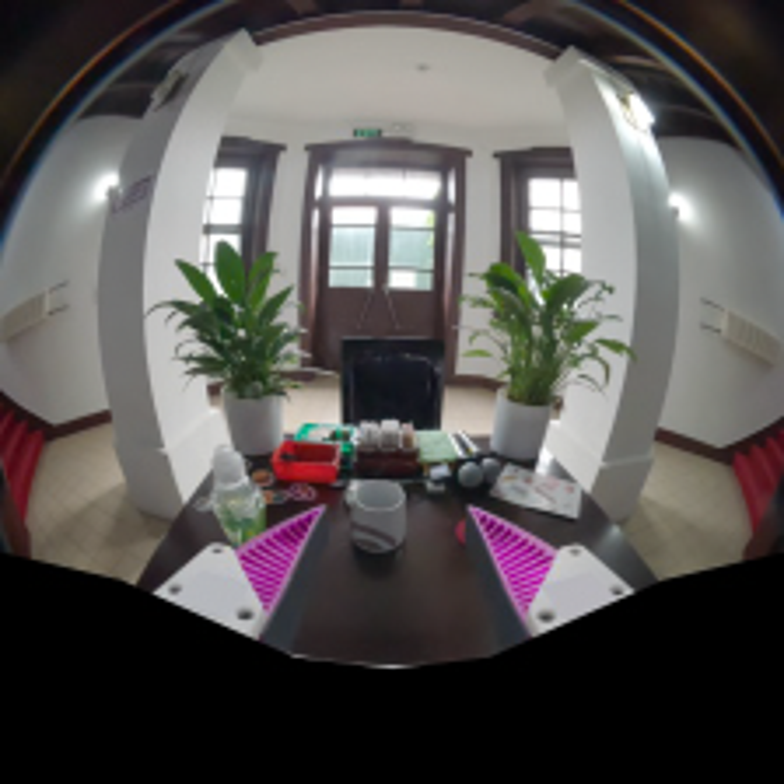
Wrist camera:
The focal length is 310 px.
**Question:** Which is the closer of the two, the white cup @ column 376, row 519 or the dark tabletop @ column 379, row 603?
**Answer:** Of the dark tabletop @ column 379, row 603 and the white cup @ column 376, row 519, the one nearer the lens is the dark tabletop.

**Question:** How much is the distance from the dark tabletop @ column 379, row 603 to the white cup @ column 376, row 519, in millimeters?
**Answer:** From the dark tabletop @ column 379, row 603 to the white cup @ column 376, row 519 it is 133 millimetres.

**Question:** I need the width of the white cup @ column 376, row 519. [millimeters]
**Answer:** The physical width of the white cup @ column 376, row 519 comes out to 82 millimetres.

